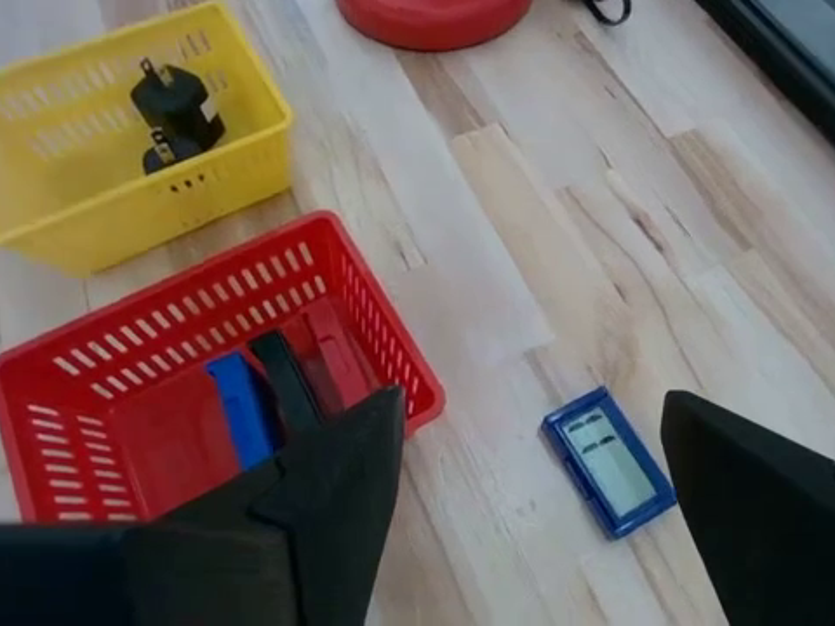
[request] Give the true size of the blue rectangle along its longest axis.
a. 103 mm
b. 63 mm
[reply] b
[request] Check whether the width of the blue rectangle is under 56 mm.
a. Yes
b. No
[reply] a
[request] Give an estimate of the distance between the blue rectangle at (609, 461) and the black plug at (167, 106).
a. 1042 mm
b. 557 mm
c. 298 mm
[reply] c
